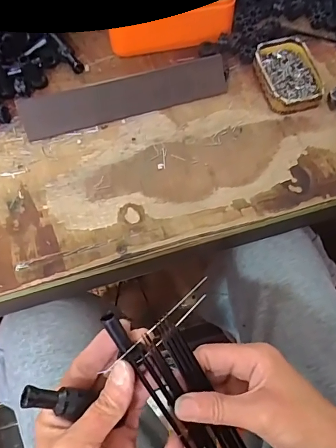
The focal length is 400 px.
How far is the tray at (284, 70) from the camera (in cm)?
43.8
